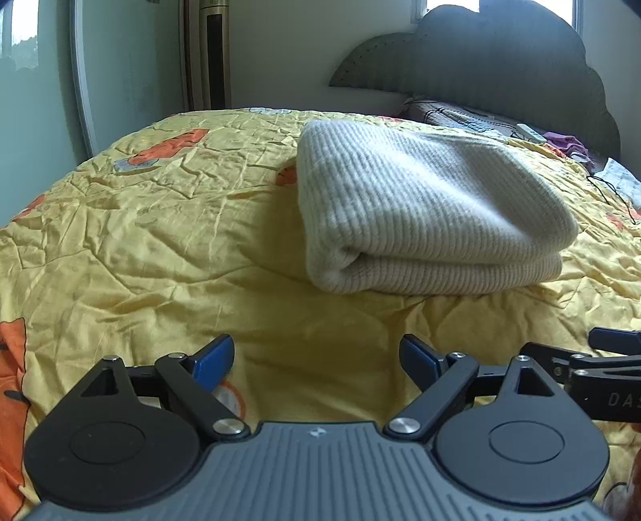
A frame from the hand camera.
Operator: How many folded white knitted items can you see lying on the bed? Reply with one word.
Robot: One
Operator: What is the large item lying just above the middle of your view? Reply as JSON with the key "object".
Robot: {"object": "folded white ribbed knit fabric"}
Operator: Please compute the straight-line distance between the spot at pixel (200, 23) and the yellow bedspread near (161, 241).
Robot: Around 127.3 centimetres
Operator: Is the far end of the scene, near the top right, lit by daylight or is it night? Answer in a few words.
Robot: Daylight from a window
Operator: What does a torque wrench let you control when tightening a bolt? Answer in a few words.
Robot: How much torque is applied
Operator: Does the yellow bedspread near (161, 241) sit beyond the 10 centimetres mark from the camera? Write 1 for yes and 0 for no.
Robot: 1
